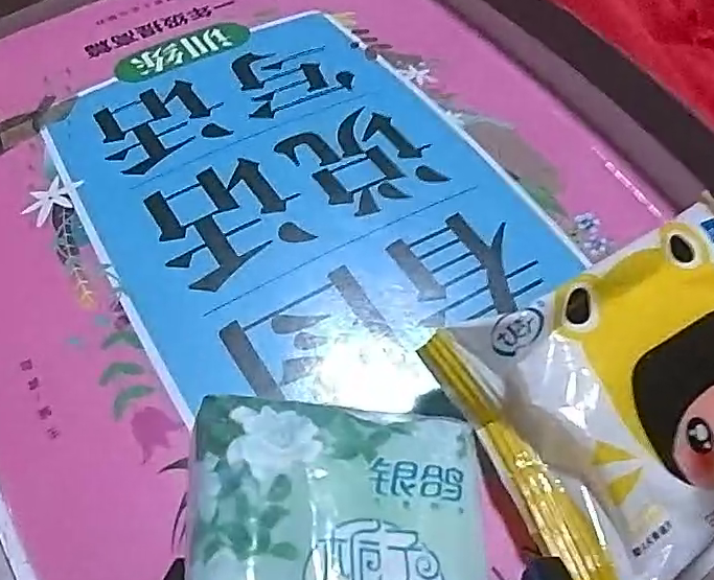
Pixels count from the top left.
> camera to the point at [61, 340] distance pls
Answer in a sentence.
In this image, the depth of the point at [61, 340] is roughly 0.151 m.
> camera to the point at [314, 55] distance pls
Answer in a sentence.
In this image, the depth of the point at [314, 55] is roughly 0.222 m.
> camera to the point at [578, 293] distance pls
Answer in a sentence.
In this image, the depth of the point at [578, 293] is roughly 0.141 m.
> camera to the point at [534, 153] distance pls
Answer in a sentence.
In this image, the depth of the point at [534, 153] is roughly 0.200 m.
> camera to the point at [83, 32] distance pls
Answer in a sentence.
In this image, the depth of the point at [83, 32] is roughly 0.226 m.
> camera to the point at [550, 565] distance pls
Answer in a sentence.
In this image, the depth of the point at [550, 565] is roughly 0.105 m.
